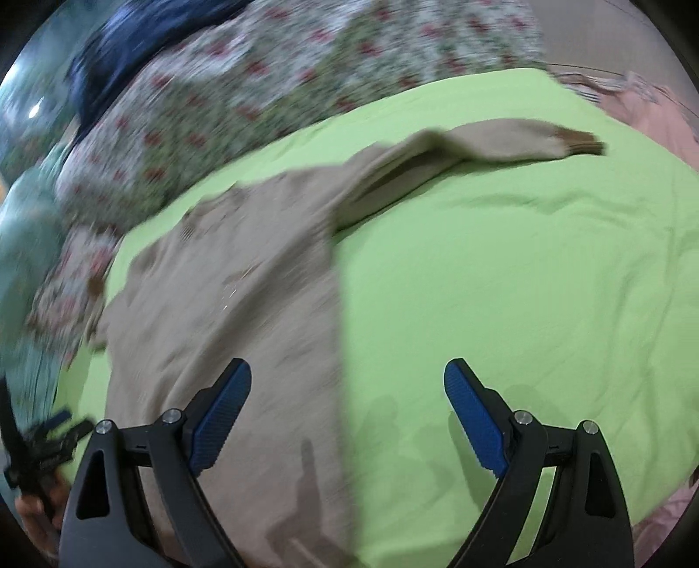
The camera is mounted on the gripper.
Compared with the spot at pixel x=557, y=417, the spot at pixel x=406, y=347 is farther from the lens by 6.9 centimetres.
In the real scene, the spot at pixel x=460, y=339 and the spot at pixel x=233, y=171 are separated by 53.9 centimetres, point to point.
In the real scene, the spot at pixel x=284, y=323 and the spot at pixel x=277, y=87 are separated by 47.2 centimetres, point to point.
